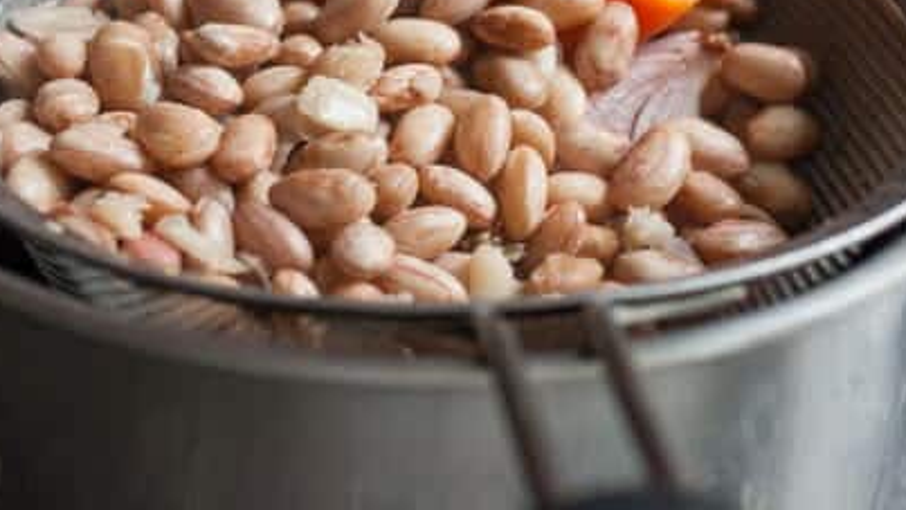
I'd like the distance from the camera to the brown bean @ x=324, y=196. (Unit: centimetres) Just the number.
39.6
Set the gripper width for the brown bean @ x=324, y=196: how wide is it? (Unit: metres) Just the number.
0.010
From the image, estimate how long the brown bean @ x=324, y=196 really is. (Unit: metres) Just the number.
0.018
